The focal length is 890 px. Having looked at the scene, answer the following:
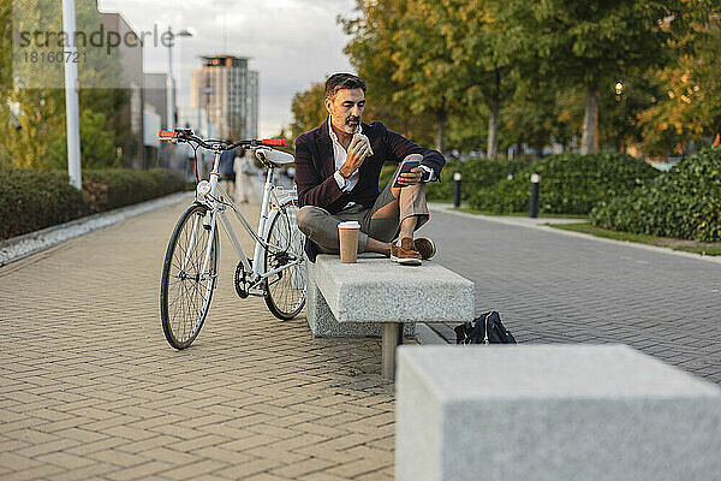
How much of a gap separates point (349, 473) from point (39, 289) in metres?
5.87

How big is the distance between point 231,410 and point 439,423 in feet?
6.62

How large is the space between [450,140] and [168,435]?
58.4 metres

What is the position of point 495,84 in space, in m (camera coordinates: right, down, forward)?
(4.46, -5.14, 29.30)

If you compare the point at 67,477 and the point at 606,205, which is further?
the point at 606,205

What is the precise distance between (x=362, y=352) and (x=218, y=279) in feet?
4.16

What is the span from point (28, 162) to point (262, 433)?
1964 centimetres

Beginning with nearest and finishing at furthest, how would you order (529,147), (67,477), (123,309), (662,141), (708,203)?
1. (67,477)
2. (123,309)
3. (708,203)
4. (662,141)
5. (529,147)

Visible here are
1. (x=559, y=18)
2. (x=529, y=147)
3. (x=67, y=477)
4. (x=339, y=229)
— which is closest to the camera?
(x=67, y=477)

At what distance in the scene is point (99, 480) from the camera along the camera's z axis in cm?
343

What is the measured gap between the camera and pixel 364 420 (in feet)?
13.9

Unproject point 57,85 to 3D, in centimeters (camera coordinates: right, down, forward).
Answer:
(-789, -402, 2308)

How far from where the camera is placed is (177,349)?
5699 mm

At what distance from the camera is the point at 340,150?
588 centimetres

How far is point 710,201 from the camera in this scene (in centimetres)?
1341

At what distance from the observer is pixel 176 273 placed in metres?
5.49

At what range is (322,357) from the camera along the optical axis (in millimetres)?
5555

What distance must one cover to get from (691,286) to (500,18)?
1278 cm

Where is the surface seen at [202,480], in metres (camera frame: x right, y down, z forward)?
(-0.61, 0.93, 3.43)

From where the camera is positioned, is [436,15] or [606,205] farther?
[436,15]

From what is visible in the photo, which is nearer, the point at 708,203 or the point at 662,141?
the point at 708,203

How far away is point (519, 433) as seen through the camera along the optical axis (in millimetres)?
2574

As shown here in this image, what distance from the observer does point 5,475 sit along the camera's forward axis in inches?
137
